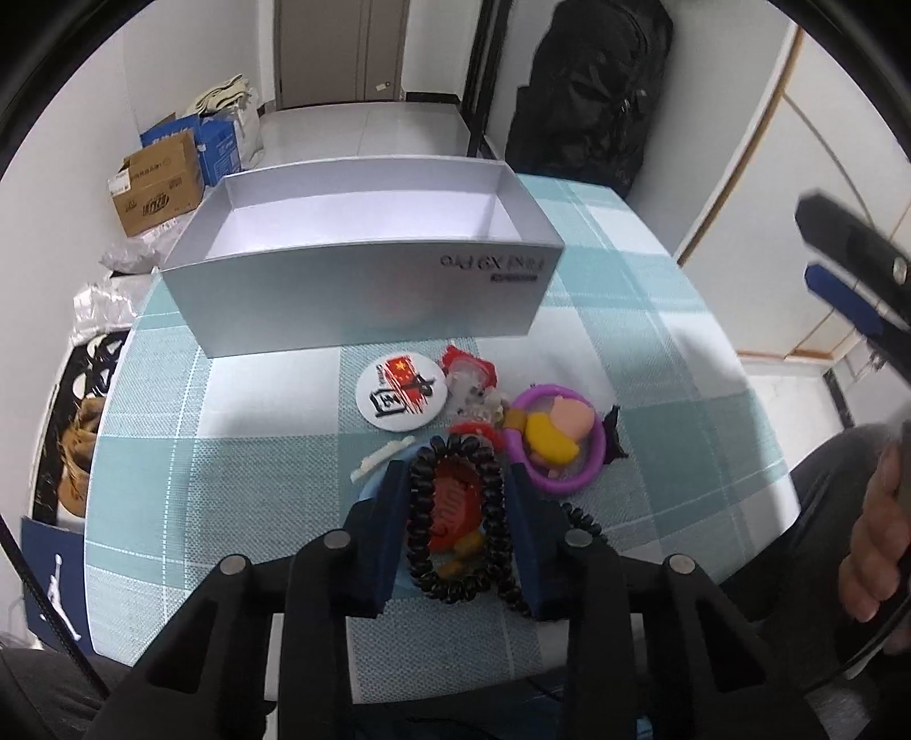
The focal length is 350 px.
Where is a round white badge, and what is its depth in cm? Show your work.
Pixel: (399, 391)
Edge pixels: (356, 400), (445, 383)
Apparent size = sqrt((445 - 356)^2 + (400 - 383)^2) = 91 px
Physical size: about 4.1 cm
Depth = focal length * physical size / apparent size = 350 * 4.1 / 91 = 15.8 cm
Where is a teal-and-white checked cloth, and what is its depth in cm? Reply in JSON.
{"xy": [216, 458], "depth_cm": 13.0}
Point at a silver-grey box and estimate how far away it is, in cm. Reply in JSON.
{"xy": [327, 253], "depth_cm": 12.2}
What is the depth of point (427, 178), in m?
0.190
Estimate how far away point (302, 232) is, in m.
0.200
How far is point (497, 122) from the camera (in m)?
1.056
